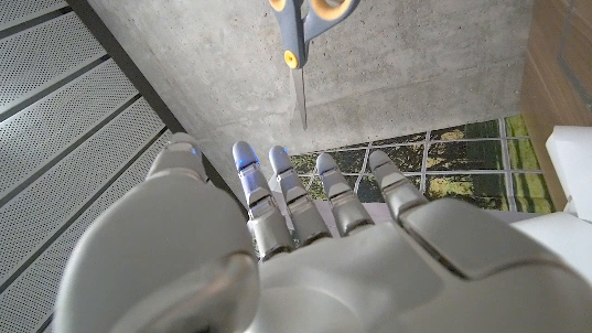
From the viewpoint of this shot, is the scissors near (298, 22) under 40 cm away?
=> yes
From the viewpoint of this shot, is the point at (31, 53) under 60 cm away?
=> no
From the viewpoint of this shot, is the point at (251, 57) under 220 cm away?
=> yes
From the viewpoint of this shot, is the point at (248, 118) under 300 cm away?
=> yes
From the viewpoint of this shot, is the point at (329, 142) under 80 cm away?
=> no
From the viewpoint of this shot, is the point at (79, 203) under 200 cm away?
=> yes
